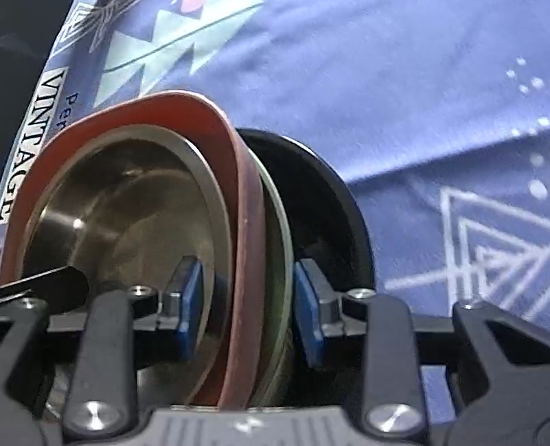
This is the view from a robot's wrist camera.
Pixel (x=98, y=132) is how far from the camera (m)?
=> 0.186
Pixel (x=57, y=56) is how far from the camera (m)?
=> 0.468
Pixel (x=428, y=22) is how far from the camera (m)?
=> 0.263
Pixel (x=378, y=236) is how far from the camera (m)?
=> 0.229
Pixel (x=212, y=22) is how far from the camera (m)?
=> 0.362
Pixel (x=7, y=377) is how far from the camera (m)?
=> 0.065
